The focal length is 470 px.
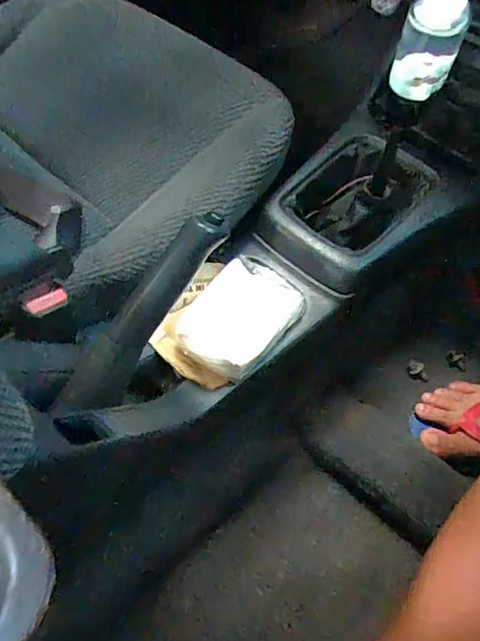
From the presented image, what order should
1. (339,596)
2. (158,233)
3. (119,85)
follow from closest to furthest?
(158,233) → (339,596) → (119,85)

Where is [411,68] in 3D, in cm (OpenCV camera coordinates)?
(12.6, -18.6, 34.9)

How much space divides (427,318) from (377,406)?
13.9 cm

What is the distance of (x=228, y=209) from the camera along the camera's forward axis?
1.560 feet

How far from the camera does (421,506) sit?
552 mm

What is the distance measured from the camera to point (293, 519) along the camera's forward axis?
1.799ft

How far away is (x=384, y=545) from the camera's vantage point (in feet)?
1.770

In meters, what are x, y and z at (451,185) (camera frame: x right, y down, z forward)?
(0.238, -0.152, 0.536)

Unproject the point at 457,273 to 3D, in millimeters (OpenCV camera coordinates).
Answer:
(268, -58, 587)

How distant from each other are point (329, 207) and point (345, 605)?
17.36 inches

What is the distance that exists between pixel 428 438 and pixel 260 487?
21.7 centimetres

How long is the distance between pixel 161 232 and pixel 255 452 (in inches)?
11.29

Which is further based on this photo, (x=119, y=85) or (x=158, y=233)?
(x=119, y=85)

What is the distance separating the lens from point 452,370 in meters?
0.674

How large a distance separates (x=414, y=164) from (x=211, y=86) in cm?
24.8

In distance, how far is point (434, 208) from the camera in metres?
0.533

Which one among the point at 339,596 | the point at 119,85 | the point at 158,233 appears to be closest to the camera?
the point at 158,233

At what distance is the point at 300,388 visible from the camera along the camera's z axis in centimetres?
59.1

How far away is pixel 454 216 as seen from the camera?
20.76 inches

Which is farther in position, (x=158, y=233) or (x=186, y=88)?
(x=186, y=88)

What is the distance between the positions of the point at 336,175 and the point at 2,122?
0.437 metres

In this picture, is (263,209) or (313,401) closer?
(263,209)

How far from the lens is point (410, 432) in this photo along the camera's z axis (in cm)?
59.0
